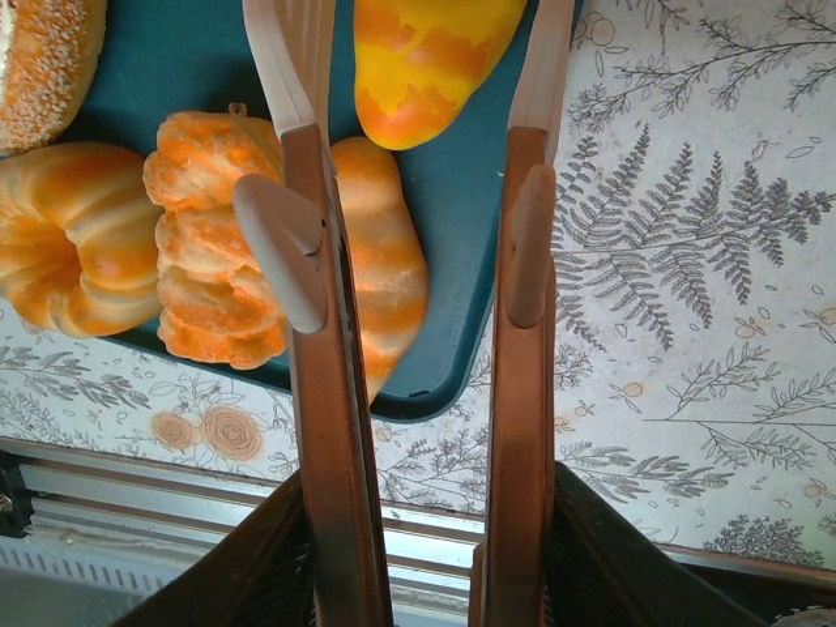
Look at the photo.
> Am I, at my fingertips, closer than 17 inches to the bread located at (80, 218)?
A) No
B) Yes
B
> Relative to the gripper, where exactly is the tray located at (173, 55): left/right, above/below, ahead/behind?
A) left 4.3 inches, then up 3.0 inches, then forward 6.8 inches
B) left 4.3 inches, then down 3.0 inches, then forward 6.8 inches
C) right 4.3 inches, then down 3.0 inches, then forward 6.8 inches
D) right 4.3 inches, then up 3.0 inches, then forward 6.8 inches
A
